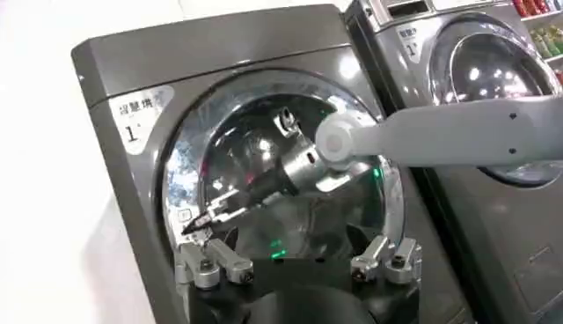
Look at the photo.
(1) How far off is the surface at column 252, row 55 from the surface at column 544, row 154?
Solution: 57.5cm.
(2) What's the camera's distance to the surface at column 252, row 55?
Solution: 69.1cm.
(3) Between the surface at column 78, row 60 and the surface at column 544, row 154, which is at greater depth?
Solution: The surface at column 78, row 60.
